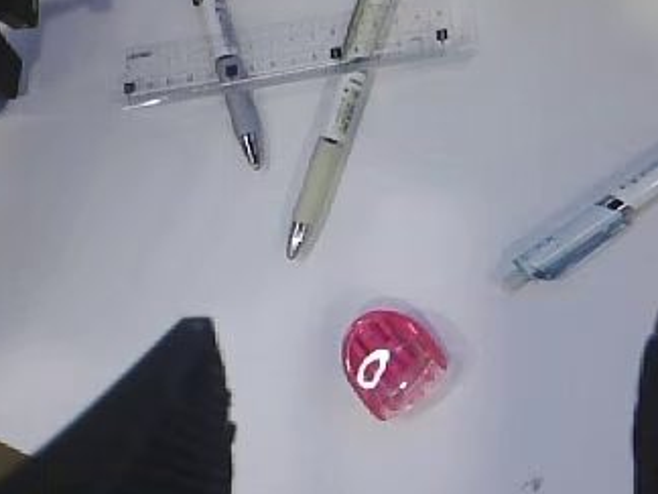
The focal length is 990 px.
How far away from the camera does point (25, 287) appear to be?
0.488 metres

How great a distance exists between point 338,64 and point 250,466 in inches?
7.01

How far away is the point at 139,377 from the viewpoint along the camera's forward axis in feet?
0.345

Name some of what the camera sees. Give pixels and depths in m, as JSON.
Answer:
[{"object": "pink sharpener", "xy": [397, 366], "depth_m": 0.412}]

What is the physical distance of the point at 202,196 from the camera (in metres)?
0.469

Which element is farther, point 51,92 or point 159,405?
point 51,92

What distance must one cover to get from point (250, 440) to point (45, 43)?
0.727ft

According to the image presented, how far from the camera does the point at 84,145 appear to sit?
1.610 feet

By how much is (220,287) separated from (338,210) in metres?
0.063

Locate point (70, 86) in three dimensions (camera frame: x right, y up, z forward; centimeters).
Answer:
(-12.6, 7.9, 49.9)

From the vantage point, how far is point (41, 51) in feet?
1.664

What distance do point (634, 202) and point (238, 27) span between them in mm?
205

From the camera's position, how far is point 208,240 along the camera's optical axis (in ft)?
1.522

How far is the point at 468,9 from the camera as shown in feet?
1.462

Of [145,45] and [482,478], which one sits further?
[145,45]

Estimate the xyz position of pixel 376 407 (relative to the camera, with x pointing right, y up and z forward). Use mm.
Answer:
(20, -64, 413)

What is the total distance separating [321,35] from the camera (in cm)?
45.9
